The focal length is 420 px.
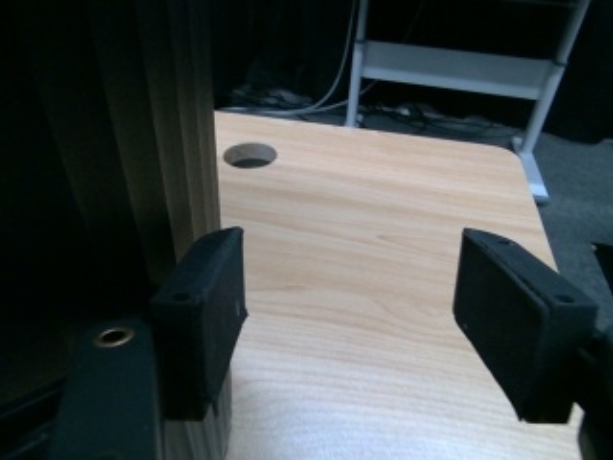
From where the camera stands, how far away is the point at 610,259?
1.21m

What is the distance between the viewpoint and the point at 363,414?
0.641 ft

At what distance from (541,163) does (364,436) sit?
1795mm

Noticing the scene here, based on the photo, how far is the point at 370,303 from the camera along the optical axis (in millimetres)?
249

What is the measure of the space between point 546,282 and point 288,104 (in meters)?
2.06

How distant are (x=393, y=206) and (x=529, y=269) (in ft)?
0.84

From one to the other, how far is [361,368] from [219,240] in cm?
15.1

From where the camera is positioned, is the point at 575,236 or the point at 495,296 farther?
the point at 575,236

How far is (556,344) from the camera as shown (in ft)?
0.22

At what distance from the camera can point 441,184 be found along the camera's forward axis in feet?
1.17

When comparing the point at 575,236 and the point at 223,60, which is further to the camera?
the point at 223,60

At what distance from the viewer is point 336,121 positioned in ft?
6.21

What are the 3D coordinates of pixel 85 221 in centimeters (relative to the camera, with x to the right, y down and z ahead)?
(-3.5, -0.1, 6.6)

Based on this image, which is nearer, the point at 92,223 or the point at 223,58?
the point at 92,223

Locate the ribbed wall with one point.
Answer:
(181, 123)

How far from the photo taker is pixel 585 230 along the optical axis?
134.4 centimetres

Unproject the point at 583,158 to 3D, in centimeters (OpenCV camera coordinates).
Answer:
(117.1, -30.4, 172.8)

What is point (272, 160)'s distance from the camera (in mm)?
384
